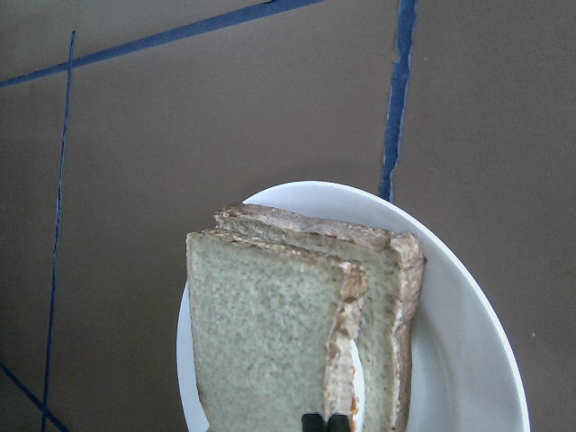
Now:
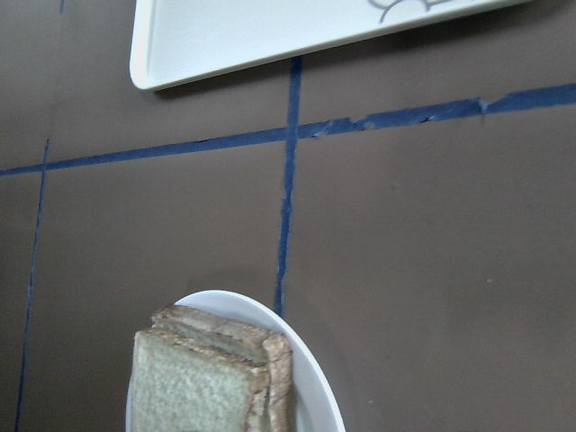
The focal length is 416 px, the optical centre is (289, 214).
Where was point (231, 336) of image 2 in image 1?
[335, 236]
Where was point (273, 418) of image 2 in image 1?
[395, 348]
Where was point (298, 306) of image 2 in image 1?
[415, 207]
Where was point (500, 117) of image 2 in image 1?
out of view
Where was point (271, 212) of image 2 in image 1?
[376, 83]
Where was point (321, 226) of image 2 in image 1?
[459, 93]
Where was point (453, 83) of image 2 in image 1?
out of view
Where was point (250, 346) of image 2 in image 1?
[367, 248]
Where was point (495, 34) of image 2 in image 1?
out of view
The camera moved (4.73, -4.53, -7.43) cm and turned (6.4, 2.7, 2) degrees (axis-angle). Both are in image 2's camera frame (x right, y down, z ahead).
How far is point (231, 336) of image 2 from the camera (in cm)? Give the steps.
Same point in image 1: (335, 236)
Lens distortion: small
Without the rotation = (335, 236) rotated by (-6.4, -2.7, -2) degrees = (317, 282)
Parallax in x = 317 − 231 = 86 px
Pixels from centre = 317 − 289 = 28 px
Depth = (focal length × move right − pixels from centre × move ahead) ÷ parallax = (416 × 4.73 − 28 × (-7.43)) ÷ 86 = (1967.68 − (-208.04)) ÷ 86 = 2175.72 ÷ 86 = 25.3 cm
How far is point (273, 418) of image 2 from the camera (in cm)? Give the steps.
Same point in image 1: (395, 348)
Lens distortion: small
Without the rotation = (395, 348) rotated by (-6.4, -2.7, -2) degrees = (384, 396)
Parallax in x = 384 − 273 = 111 px
Pixels from centre = 384 − 289 = 95 px
Depth = (focal length × move right − pixels from centre × move ahead) ÷ parallax = (416 × 4.73 − 95 × (-7.43)) ÷ 111 = (1967.68 − (-705.85)) ÷ 111 = 2673.53 ÷ 111 = 24.1 cm
